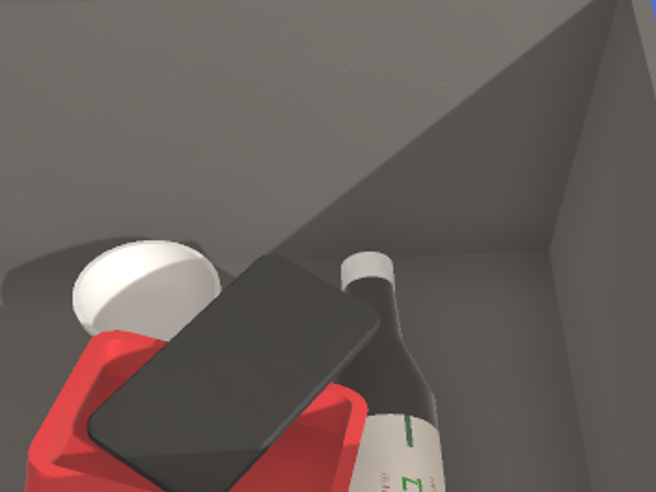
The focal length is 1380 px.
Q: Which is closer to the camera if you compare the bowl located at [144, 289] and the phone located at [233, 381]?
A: The phone.
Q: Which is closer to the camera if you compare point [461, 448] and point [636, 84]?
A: Point [636, 84].
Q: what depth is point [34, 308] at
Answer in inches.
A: Approx. 32 in.
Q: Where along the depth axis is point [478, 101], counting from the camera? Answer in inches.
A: Approx. 29 in.
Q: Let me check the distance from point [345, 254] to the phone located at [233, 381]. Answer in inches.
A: Approx. 7 in.
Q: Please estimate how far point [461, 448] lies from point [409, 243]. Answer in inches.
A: Approx. 5 in.
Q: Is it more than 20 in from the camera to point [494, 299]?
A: Yes.
